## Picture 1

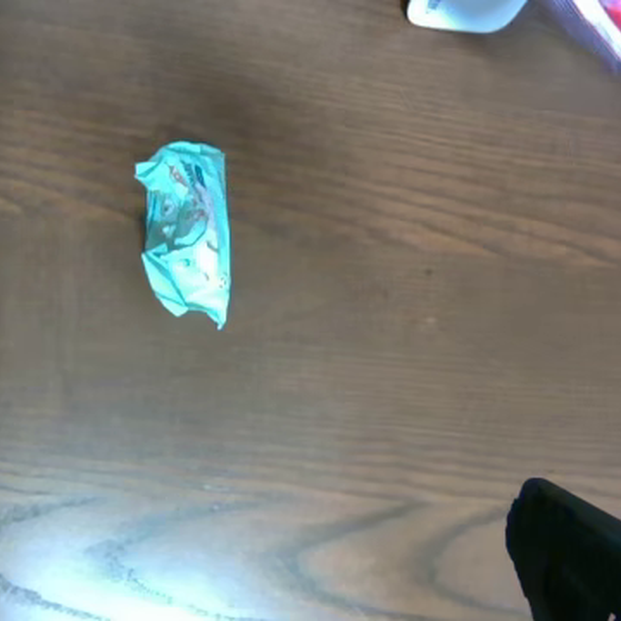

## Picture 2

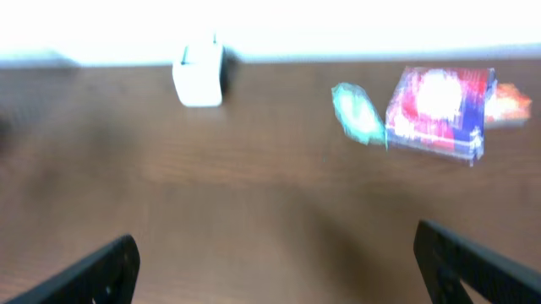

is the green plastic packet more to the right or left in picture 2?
right

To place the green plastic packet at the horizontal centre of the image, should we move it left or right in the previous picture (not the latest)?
right

